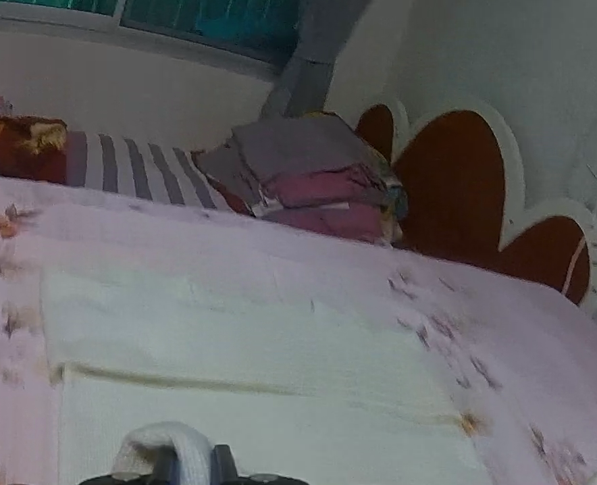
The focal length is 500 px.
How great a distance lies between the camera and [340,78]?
7.284 ft

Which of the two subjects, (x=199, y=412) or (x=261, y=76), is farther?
(x=261, y=76)

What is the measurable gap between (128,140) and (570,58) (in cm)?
168.5

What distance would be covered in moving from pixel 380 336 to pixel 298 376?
0.535 feet

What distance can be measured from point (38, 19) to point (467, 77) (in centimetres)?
166.8

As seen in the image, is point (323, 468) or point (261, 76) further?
point (261, 76)

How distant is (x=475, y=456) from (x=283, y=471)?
219 mm

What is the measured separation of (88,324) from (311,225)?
1227 mm

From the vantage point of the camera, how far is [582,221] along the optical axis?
125.8 cm

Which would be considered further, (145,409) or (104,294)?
(104,294)

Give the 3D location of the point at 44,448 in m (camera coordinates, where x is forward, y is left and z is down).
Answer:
(0.253, 0.150, 0.121)

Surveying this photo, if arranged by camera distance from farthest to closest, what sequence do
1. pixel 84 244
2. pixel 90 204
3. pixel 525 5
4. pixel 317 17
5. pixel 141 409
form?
pixel 317 17 > pixel 525 5 > pixel 90 204 > pixel 84 244 > pixel 141 409

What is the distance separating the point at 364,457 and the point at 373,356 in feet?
0.515

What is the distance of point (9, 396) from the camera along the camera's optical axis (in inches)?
10.84

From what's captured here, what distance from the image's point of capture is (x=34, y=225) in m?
0.486

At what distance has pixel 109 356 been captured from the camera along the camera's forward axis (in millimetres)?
355

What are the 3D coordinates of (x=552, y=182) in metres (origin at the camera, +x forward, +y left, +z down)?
(1.449, -0.815, -0.218)

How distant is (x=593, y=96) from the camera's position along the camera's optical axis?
134.1cm

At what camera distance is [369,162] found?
1758 millimetres

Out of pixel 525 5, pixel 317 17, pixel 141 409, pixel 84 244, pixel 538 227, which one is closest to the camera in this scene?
pixel 141 409

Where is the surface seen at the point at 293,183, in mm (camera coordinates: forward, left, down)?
(1631, 13, -192)

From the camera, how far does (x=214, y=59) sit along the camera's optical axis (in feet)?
6.613

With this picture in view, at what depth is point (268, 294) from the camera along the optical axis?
0.550m
